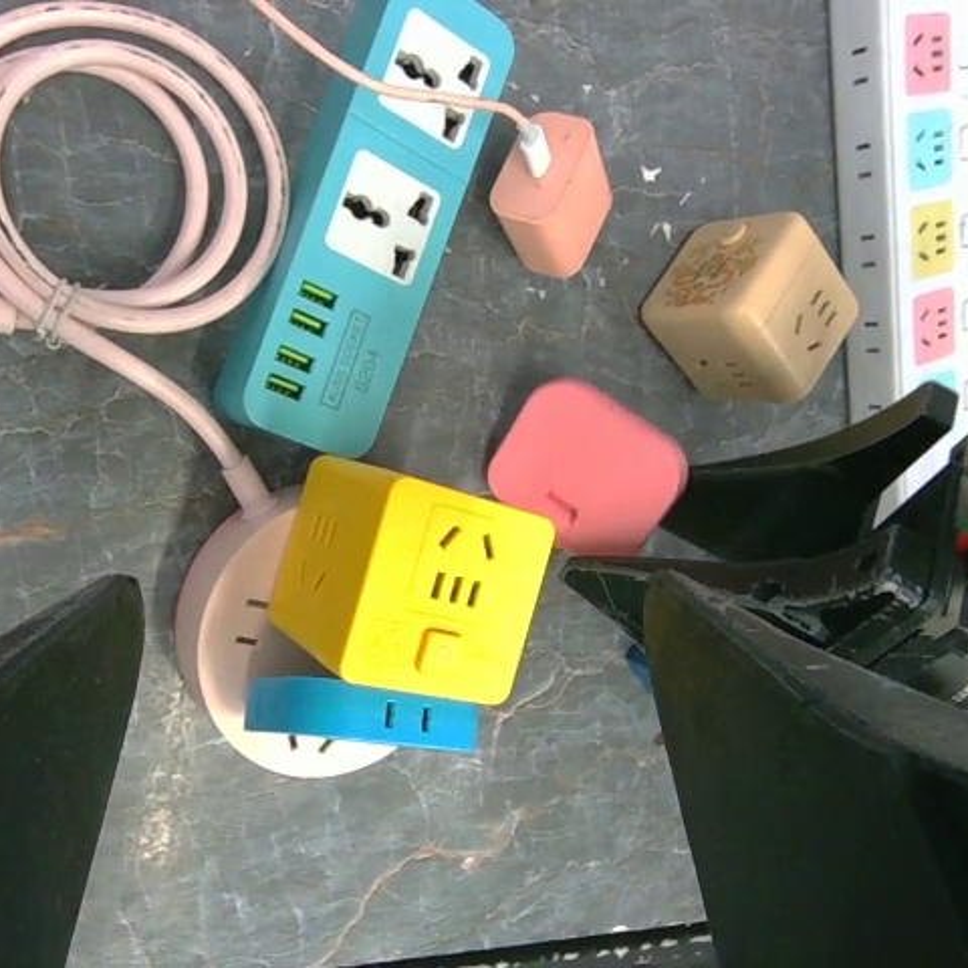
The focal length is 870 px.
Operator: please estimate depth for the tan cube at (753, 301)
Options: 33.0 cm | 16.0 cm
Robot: 33.0 cm
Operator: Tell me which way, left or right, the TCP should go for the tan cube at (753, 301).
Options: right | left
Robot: right
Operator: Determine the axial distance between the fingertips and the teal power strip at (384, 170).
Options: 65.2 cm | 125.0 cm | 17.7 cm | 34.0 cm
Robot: 17.7 cm
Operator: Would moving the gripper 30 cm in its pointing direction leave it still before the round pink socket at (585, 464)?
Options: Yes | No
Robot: No
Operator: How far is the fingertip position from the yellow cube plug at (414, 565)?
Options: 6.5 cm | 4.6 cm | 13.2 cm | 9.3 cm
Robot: 9.3 cm
